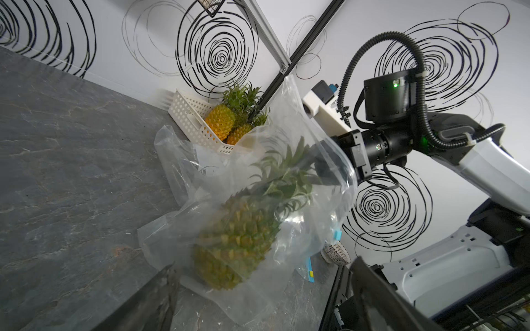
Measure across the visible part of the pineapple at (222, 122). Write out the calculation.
Physical size ≈ 9.4 cm
Opposite edges: (210, 112), (231, 129)
Apparent size = sqrt((231 - 210)^2 + (129 - 112)^2) = 27 px
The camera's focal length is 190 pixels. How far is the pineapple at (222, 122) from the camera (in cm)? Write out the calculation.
Depth = focal length * physical size / apparent size = 190 * 9.4 / 27 = 66.1 cm
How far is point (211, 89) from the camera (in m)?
0.730
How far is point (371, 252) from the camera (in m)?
0.693
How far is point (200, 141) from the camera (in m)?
0.554
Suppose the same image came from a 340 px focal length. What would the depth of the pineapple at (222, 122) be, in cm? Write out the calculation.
Depth = focal length * physical size / apparent size = 340 * 9.4 / 27 = 118.4 cm
